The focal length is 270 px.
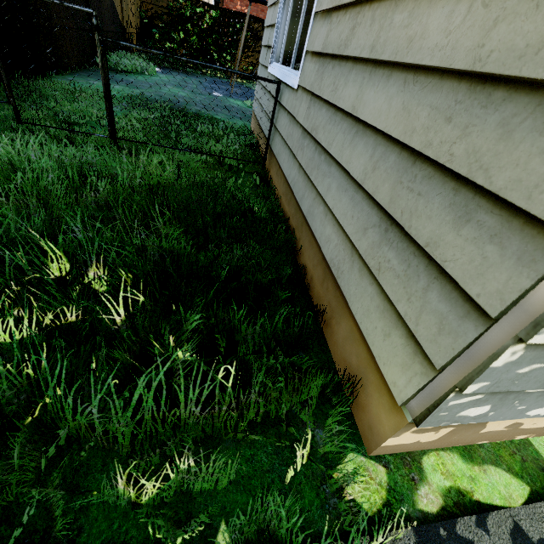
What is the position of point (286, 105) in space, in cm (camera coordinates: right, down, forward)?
(16, -177, 289)

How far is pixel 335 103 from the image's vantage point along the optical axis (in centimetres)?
174

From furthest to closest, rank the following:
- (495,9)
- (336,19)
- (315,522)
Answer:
1. (336,19)
2. (315,522)
3. (495,9)

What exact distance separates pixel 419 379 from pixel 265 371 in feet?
2.45

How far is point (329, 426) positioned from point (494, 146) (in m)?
1.25

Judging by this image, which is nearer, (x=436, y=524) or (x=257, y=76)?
(x=436, y=524)

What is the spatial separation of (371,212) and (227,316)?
2.92ft

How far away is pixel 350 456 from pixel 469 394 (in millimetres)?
607

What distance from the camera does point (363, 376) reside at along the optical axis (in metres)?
1.30

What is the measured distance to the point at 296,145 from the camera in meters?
2.49

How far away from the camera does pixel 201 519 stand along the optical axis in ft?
2.92

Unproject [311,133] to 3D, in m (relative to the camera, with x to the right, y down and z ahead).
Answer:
(0.31, -1.08, 2.12)

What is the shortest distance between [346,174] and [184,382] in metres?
1.37

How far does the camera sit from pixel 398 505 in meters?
1.10

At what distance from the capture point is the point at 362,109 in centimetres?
142

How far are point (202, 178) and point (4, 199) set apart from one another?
1.46 m

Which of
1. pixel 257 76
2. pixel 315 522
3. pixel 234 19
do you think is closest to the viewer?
pixel 315 522

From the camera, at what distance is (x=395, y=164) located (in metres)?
1.15

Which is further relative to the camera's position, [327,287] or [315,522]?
[327,287]

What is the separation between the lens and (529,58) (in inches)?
26.8

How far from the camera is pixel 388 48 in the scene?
1.25 m

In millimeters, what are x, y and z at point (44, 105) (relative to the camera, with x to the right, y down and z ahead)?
(-3256, -2379, 3895)
